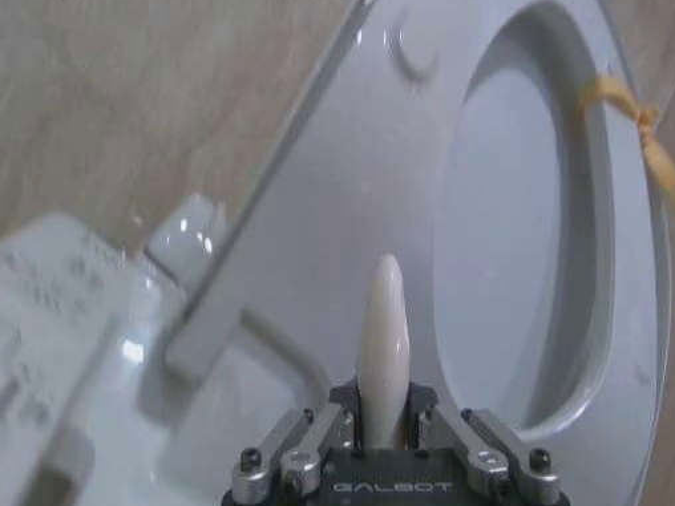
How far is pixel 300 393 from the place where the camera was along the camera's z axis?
0.949ft

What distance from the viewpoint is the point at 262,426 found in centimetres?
28.3

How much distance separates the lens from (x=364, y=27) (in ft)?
0.85

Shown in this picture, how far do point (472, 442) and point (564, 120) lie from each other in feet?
1.34

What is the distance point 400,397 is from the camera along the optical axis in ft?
0.52

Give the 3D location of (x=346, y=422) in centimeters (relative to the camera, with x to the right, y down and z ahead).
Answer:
(0.3, 4.5, 15.2)

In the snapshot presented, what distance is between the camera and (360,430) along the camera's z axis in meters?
0.16

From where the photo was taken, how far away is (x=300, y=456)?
0.12 m

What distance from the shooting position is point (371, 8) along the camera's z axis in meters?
0.26

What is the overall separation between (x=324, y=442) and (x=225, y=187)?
0.51 m

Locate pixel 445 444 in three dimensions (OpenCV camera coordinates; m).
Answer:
(0.035, 0.047, 0.137)

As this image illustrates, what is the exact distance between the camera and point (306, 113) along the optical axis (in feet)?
0.83

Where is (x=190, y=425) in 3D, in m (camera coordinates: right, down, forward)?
(-0.092, 0.081, 0.274)

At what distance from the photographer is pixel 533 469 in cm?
11.2
